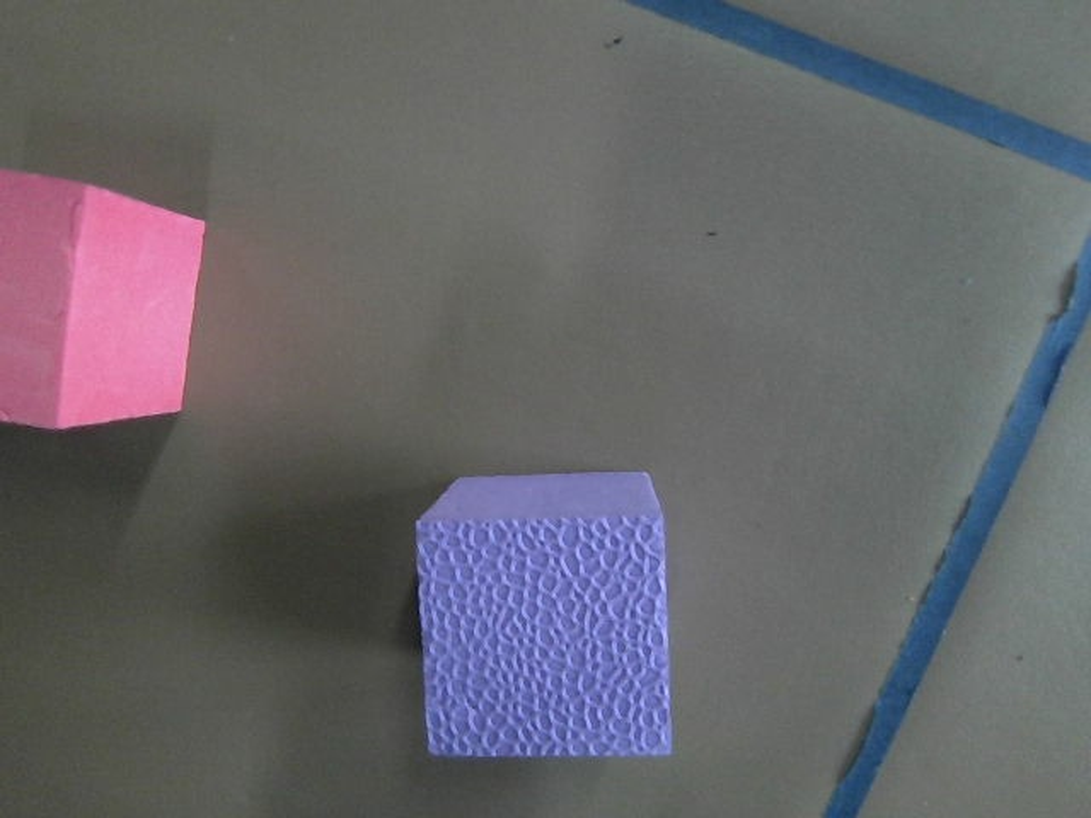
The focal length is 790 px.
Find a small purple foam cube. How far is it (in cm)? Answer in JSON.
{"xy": [546, 641], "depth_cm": 19.7}
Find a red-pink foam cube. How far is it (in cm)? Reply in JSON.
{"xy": [96, 305], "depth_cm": 20.5}
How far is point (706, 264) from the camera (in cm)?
24.5
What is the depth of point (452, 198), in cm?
24.7
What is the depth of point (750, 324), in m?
0.25
